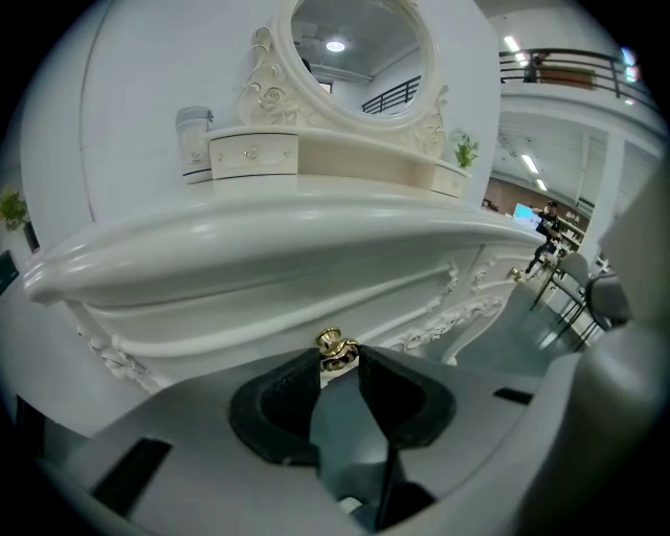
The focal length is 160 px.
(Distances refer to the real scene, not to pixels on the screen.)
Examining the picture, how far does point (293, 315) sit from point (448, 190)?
1.864 feet

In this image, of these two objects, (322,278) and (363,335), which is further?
(363,335)

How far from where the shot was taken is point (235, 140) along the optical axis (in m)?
0.204

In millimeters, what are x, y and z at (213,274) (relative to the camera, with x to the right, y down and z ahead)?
(-52, 2, 56)

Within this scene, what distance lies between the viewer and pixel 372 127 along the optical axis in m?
0.348

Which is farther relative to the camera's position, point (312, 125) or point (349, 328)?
point (312, 125)

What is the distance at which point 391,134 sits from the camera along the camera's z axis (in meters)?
0.372

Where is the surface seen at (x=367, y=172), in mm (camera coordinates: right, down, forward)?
(84, -275, 399)

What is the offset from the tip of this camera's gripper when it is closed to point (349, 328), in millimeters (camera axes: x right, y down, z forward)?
(0, -8, 7)

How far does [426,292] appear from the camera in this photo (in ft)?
0.455

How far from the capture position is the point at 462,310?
0.771 ft

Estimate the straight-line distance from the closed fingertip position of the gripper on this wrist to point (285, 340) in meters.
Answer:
0.046

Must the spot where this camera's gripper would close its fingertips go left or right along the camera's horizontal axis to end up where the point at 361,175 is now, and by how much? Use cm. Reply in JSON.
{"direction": "right", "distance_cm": 5.7}

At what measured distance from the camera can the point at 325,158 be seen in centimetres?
34.2

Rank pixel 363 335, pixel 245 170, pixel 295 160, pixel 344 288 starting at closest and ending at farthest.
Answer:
pixel 344 288
pixel 363 335
pixel 245 170
pixel 295 160

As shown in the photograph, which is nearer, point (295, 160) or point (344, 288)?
point (344, 288)

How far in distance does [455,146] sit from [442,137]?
65mm

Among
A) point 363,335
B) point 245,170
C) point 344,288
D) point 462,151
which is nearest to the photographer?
point 344,288

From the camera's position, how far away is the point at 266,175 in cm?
26.2

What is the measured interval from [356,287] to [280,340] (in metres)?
0.063

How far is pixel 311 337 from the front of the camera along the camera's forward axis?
10.6 cm

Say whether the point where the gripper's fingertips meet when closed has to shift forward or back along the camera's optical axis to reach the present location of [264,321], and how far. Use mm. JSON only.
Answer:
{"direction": "back", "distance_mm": 25}

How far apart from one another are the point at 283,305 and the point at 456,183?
603 mm

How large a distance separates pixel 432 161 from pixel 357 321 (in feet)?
1.572

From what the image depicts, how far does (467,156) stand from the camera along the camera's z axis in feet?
1.331

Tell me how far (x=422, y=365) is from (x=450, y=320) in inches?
9.08

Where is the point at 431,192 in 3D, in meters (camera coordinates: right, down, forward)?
(0.286, -0.237, 0.412)
